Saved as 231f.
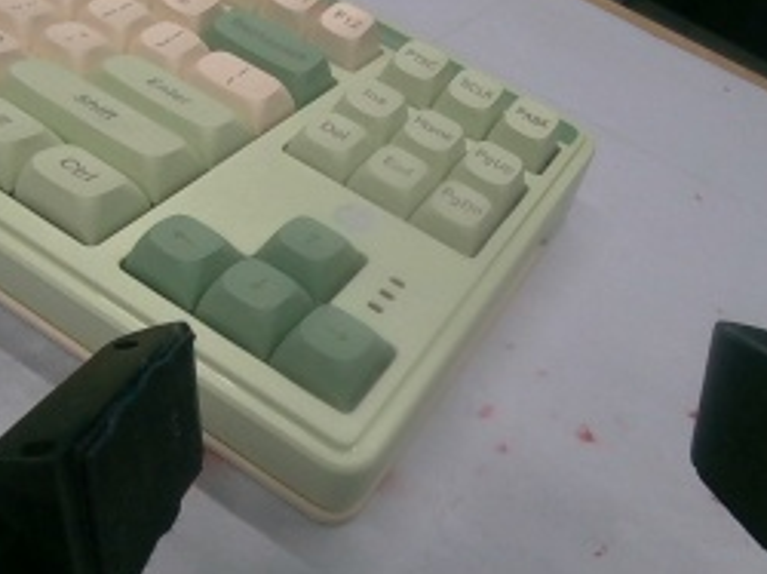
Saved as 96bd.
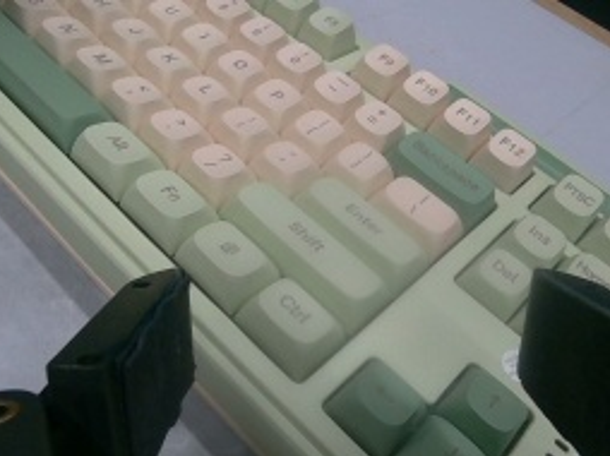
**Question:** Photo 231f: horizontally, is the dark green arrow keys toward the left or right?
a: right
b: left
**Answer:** b

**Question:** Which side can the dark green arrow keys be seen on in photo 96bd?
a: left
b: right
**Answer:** b

